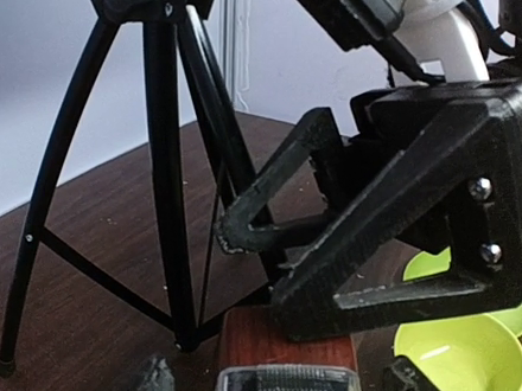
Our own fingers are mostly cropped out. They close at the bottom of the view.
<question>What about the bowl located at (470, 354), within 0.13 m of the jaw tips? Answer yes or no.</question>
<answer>no</answer>
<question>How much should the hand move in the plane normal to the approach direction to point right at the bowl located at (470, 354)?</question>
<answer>0.169 m to the right and 0.180 m down</answer>
